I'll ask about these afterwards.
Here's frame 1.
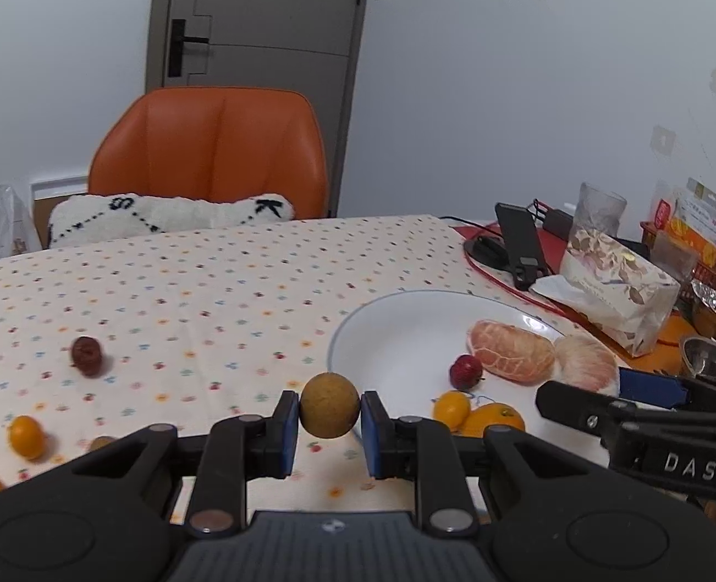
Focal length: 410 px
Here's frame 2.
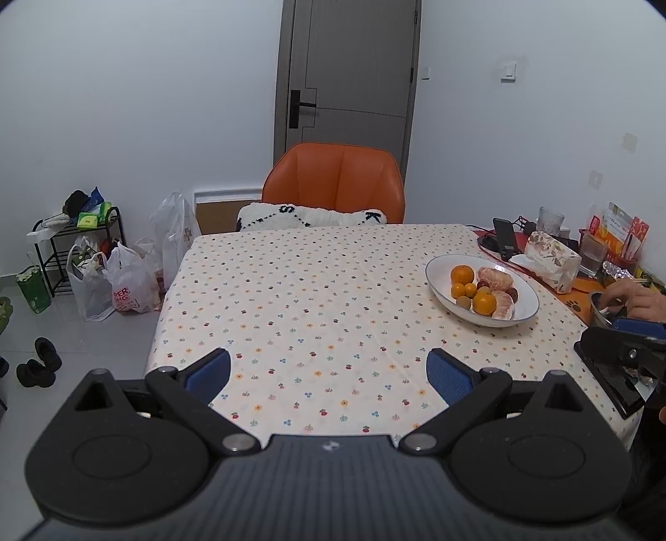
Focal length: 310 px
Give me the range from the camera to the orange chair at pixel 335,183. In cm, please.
101.8 centimetres
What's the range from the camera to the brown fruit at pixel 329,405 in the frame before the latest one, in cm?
14.2 centimetres
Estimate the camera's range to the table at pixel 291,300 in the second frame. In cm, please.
45.4 centimetres
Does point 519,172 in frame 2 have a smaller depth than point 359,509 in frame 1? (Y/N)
N
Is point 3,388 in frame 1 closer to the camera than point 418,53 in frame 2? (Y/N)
Y
